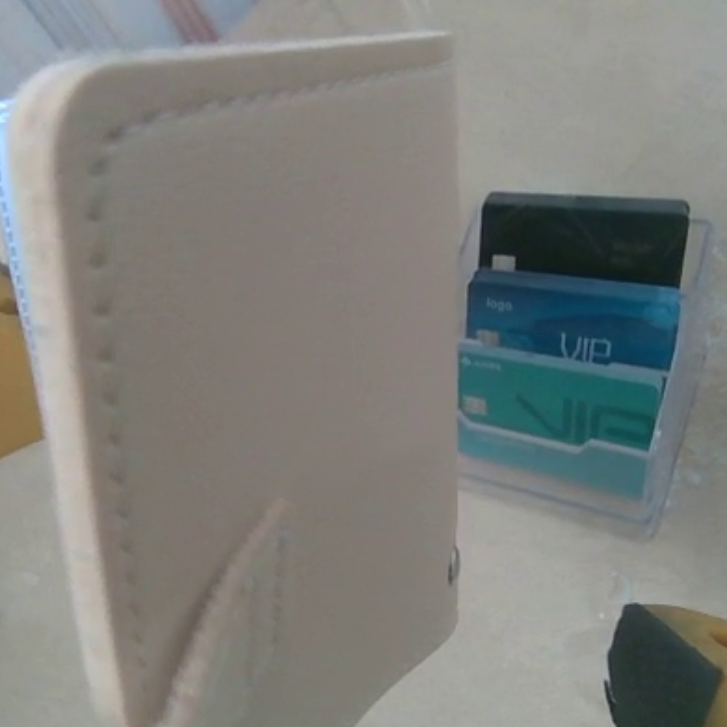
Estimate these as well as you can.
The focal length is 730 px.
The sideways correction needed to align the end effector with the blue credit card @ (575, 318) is 119 mm right.
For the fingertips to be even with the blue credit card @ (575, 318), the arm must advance 220 mm.
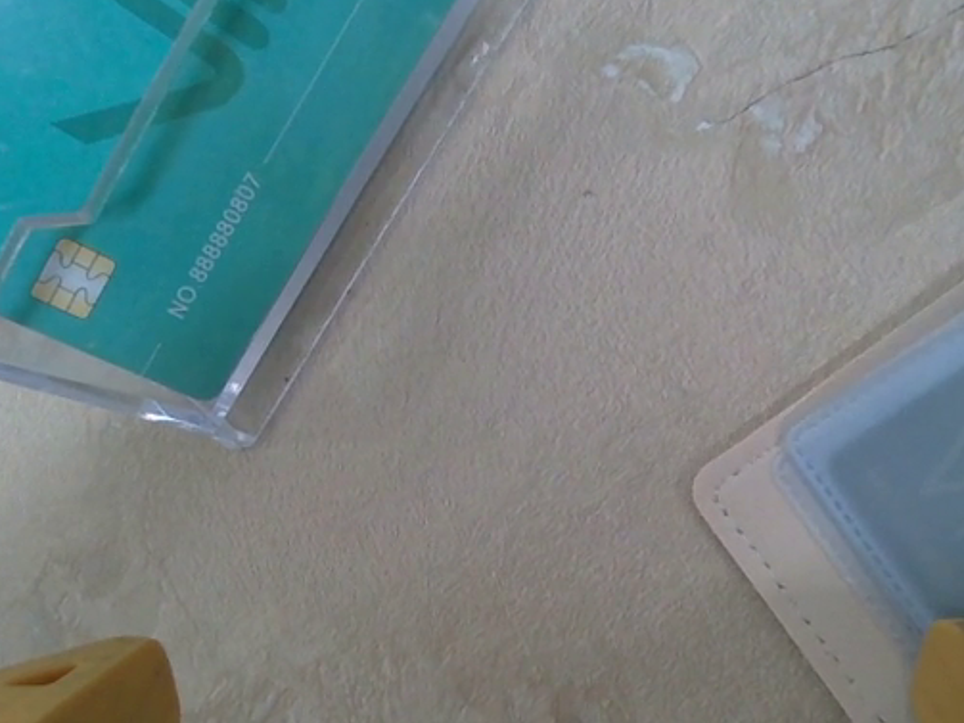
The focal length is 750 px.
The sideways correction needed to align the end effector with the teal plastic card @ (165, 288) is 61 mm left.
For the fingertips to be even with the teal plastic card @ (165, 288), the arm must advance 47 mm.
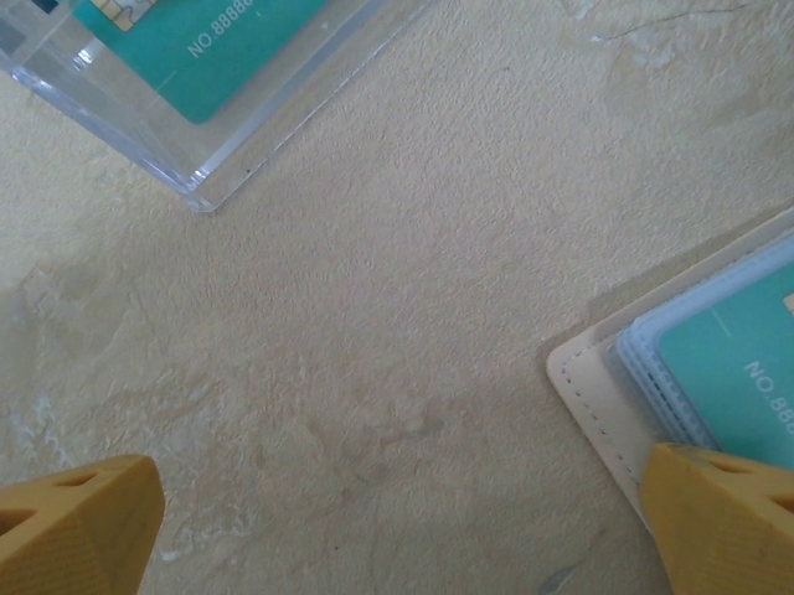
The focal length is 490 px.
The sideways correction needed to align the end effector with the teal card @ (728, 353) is 61 mm right.
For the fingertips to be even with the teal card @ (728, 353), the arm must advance 5 mm.
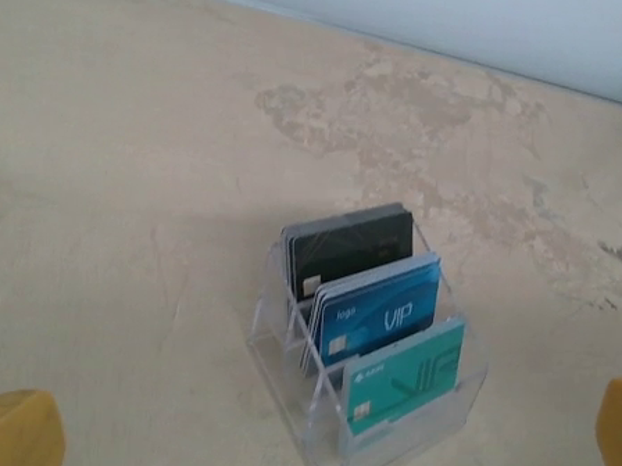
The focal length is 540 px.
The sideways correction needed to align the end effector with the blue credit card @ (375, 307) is 28 mm right.
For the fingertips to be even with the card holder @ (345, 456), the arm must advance 113 mm.
